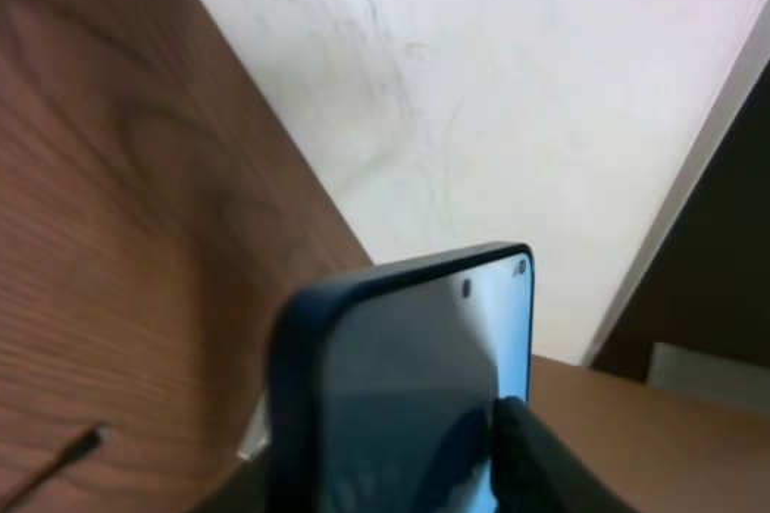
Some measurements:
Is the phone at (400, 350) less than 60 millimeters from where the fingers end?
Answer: Yep
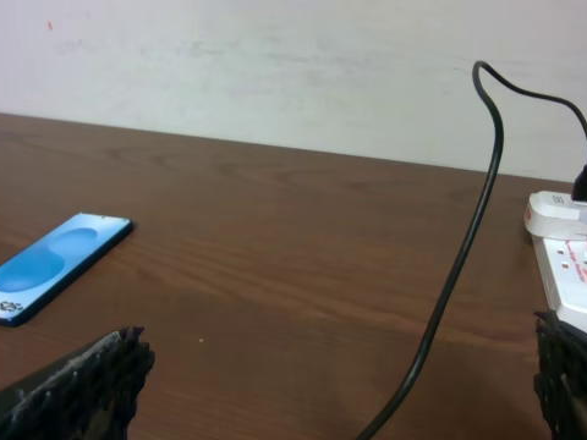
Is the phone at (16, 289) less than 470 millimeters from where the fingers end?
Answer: Yep
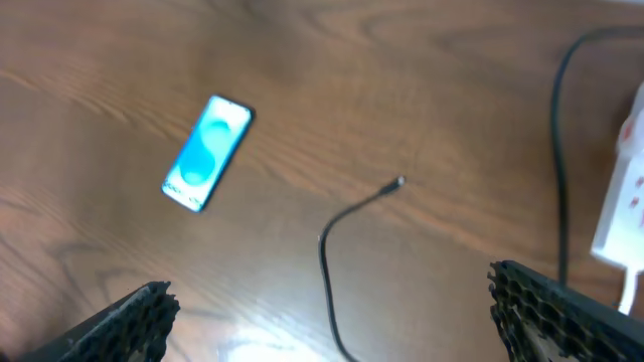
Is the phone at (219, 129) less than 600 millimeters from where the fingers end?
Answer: Yep
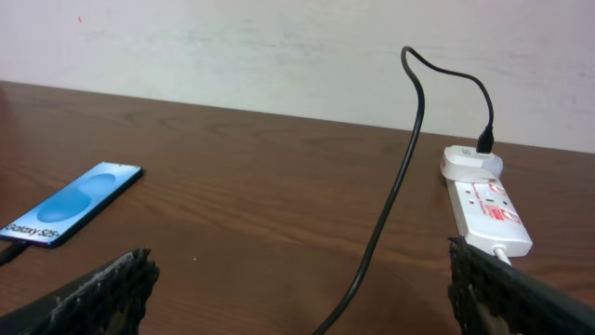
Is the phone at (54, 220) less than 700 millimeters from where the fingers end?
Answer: Yep
